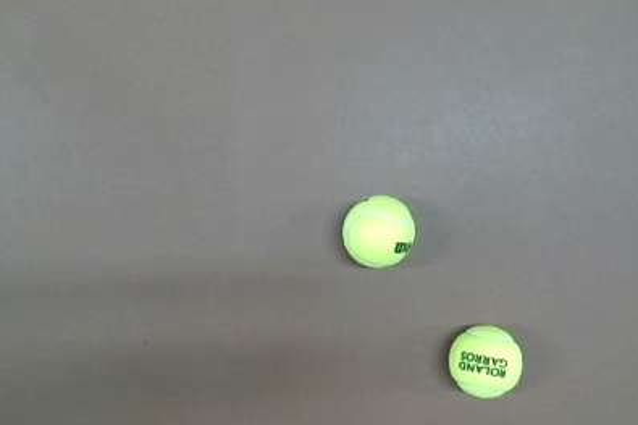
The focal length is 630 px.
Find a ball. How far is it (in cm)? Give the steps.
Position in the image: (378, 228)
Endpoints: (343, 231), (414, 231)
Size in pixels = 414 − 343 = 71 px
Real size ≈ 6.5 cm
Distance = focal length × real size ÷ size in pixels = 630 × 6.5 ÷ 71 = 57.7 cm
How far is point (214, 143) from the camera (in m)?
0.62
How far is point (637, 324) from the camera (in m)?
0.62
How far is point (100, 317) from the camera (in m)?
0.65
